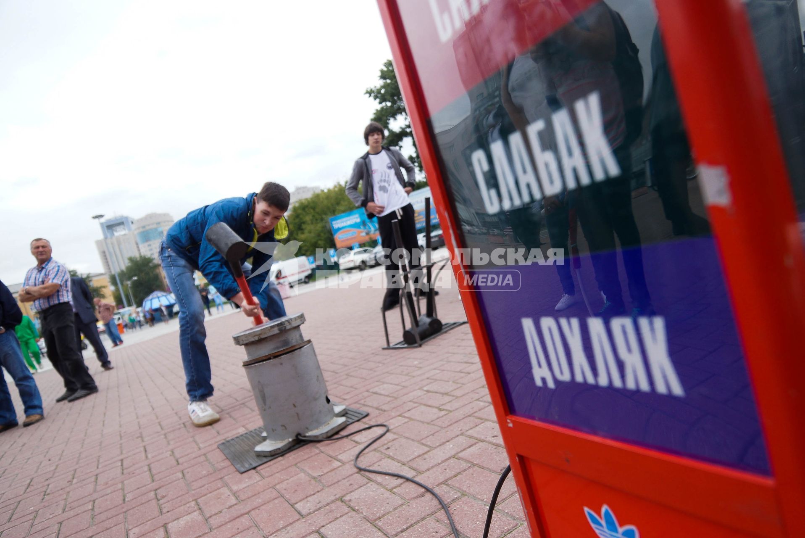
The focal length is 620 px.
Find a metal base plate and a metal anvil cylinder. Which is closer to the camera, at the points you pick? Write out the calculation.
Metal base plate: at (255, 438), depth ≈ 332.2 cm
Metal anvil cylinder: at (287, 384), depth ≈ 292.0 cm
Comparison: 292.0 < 332.2
Closer: metal anvil cylinder
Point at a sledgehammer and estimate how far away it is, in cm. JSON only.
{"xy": [232, 256], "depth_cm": 291.0}
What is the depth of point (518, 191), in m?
1.340
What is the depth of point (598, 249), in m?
1.245
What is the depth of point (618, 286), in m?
1.220
